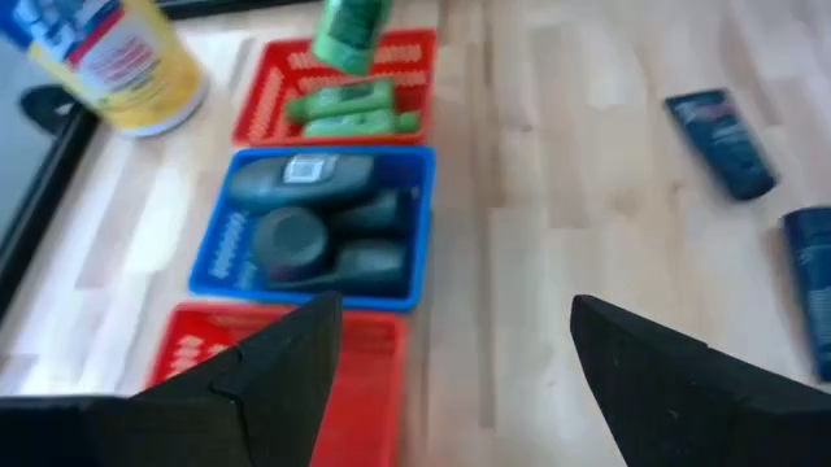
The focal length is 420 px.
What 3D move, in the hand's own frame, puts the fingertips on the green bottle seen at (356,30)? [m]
0.050 left, then 0.088 up, then 0.191 forward
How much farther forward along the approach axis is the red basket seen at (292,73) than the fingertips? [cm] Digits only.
31.4
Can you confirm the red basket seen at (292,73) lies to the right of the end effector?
No.
